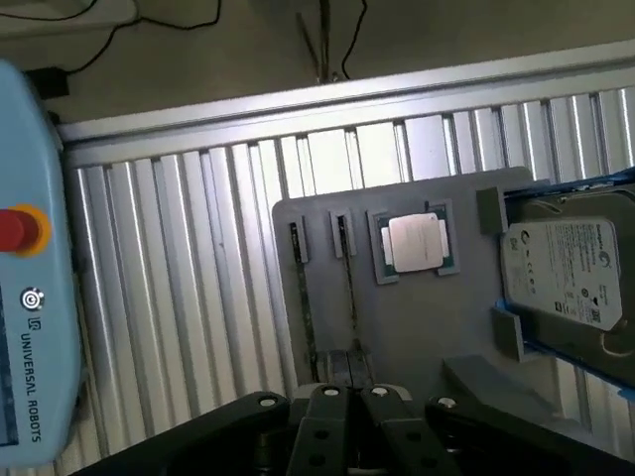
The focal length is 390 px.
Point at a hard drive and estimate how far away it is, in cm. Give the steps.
Location: (568, 247)
Edge pixels: (568, 187), (568, 359)
Size in the image = 359 - 187 = 172 px
Real size ≈ 10.4 cm
Depth = focal length · real size / size in the image = 390 · 10.4 / 172 = 23.6 cm
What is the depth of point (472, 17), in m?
1.14
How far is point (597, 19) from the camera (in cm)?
113.2
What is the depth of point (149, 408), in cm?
32.2
